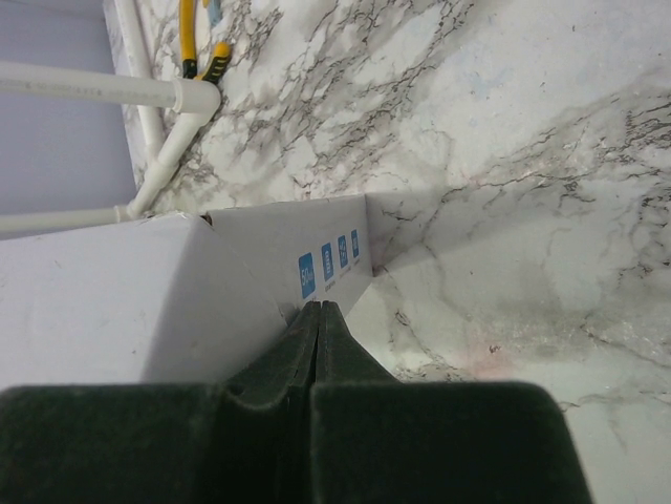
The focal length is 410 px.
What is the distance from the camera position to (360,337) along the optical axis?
32.2cm

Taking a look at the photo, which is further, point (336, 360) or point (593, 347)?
point (593, 347)

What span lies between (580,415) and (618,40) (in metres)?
0.169

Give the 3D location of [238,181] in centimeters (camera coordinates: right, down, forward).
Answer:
(-10.7, -7.8, 44.0)

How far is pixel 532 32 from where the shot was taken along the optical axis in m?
0.190

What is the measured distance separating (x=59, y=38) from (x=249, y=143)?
632 mm

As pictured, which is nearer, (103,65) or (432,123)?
(432,123)

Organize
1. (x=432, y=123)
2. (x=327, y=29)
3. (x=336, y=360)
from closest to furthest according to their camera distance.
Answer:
(x=336, y=360)
(x=432, y=123)
(x=327, y=29)

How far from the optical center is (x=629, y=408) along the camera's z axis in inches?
7.17

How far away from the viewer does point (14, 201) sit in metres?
0.698

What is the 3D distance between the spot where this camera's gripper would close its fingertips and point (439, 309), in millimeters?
129

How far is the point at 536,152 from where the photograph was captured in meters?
0.197

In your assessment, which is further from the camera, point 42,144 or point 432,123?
point 42,144

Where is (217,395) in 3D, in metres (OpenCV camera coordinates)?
(-0.010, 0.012, 0.034)

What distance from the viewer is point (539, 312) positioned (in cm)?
20.8

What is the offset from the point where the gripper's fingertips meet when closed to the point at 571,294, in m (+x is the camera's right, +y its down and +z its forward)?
(0.117, -0.001, 0.045)

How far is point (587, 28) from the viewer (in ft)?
0.566

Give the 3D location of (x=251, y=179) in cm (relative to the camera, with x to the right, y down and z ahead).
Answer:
(-8.9, -7.6, 41.9)

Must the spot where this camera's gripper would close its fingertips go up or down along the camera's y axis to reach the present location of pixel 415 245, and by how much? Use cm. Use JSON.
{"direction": "up", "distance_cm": 2.5}

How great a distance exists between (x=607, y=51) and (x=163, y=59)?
55.9 cm

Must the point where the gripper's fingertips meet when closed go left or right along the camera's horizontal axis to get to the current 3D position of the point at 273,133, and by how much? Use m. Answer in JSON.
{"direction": "left", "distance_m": 0.053}

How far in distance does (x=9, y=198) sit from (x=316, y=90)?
662 millimetres

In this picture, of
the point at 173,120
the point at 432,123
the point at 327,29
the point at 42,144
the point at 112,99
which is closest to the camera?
the point at 432,123

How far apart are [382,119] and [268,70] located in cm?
15.0

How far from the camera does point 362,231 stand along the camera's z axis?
0.278 m

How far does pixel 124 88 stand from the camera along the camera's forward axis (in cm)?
37.7

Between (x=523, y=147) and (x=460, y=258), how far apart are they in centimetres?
7.0
